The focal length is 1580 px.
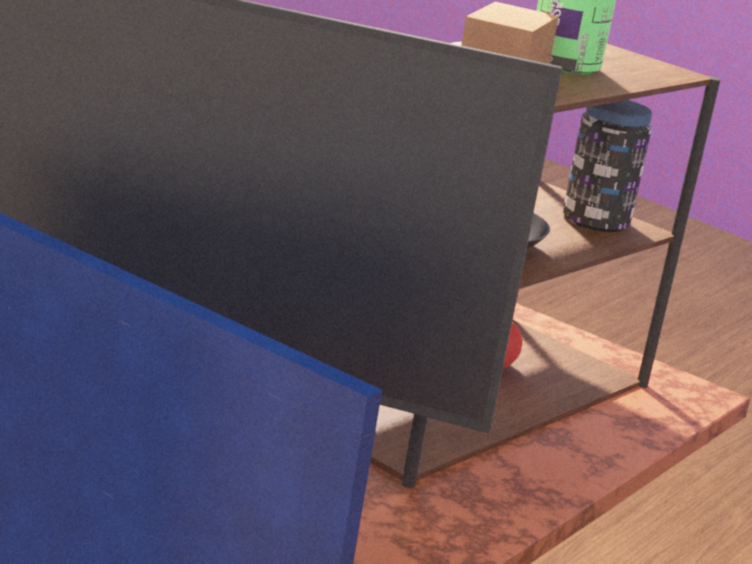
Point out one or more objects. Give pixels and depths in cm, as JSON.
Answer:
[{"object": "jar", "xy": [608, 165], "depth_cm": 190.0}]

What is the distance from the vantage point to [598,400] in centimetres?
197.1

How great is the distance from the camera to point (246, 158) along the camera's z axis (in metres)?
1.551

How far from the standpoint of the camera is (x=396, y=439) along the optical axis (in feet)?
5.855

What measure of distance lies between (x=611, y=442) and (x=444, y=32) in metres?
4.175

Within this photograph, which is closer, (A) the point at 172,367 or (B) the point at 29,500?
(A) the point at 172,367

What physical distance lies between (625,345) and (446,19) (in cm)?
210.7

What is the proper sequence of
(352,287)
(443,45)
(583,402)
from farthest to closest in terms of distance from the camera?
(583,402) → (352,287) → (443,45)

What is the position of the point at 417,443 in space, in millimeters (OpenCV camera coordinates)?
(45, 172, 1681)

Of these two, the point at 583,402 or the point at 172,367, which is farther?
the point at 583,402

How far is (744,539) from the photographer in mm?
3281

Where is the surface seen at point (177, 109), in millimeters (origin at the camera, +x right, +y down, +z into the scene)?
(-195, -170, 1553)

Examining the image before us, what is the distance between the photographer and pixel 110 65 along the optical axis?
155.7cm

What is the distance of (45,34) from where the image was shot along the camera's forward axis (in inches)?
61.62

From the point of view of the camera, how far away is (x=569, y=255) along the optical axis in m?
1.838

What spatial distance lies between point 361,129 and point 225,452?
0.352 meters

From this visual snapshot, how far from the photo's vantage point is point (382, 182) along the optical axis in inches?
59.89

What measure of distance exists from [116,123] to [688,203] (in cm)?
74.5
